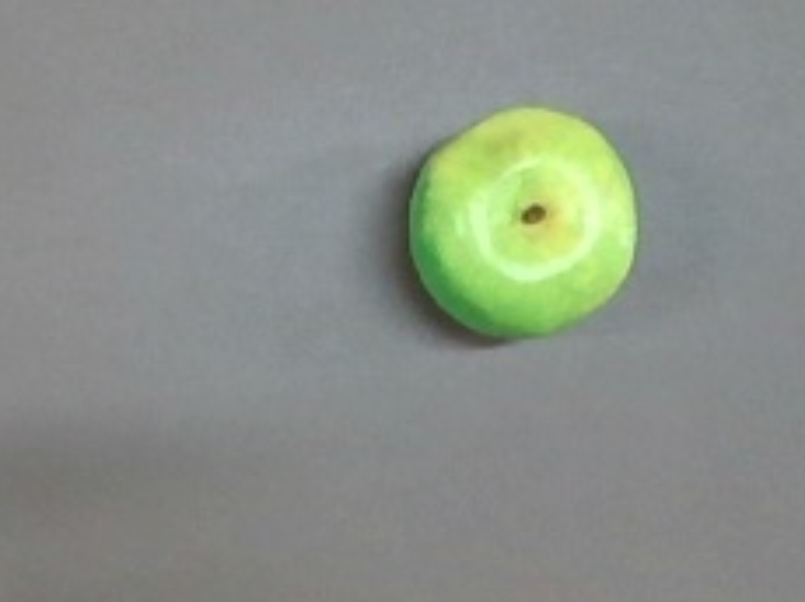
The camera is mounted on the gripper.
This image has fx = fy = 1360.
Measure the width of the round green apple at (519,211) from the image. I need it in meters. 0.077 m
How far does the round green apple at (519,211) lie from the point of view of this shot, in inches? 18.4 in
